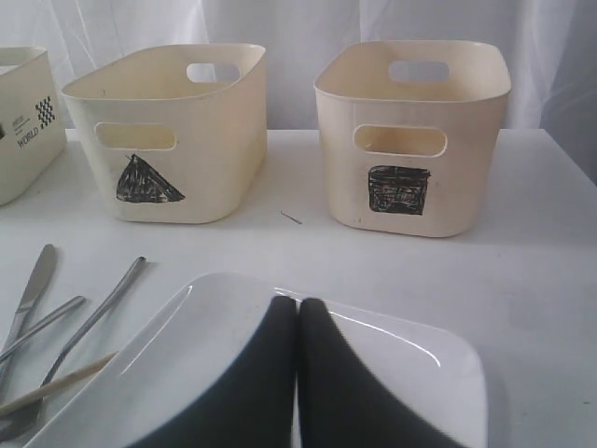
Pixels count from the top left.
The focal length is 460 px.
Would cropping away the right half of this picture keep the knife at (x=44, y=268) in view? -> yes
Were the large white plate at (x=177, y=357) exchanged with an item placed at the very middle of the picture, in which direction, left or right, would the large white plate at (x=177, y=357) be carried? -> right
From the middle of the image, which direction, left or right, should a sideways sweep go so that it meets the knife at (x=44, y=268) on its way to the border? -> left
